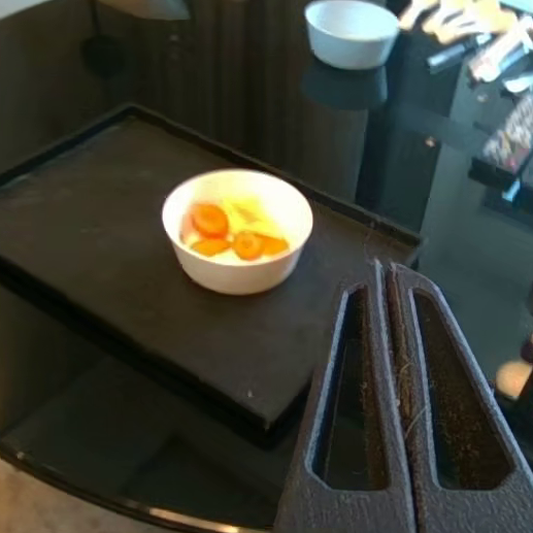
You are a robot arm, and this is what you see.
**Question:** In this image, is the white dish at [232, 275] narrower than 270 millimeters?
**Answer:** yes

